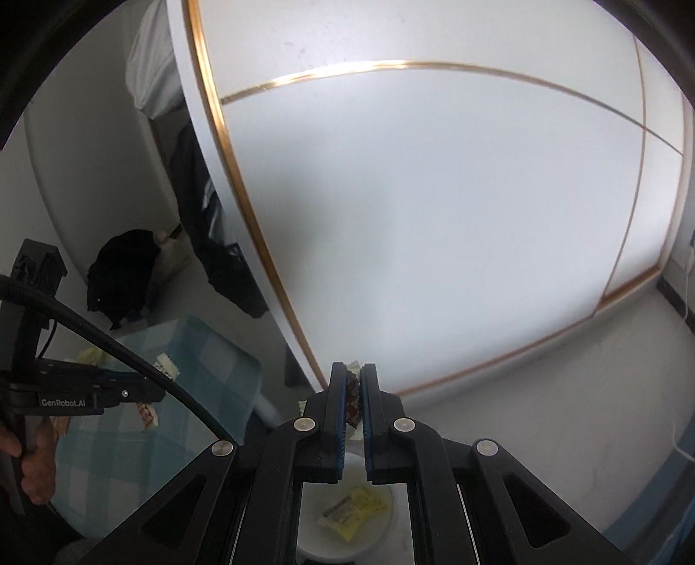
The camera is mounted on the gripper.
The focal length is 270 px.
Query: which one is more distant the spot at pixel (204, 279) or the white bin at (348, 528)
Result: The spot at pixel (204, 279)
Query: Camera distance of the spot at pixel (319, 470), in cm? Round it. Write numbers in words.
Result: Seven centimetres
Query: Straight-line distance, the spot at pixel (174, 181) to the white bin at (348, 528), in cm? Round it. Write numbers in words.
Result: Seventy-three centimetres
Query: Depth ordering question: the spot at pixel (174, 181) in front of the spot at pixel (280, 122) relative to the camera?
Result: No
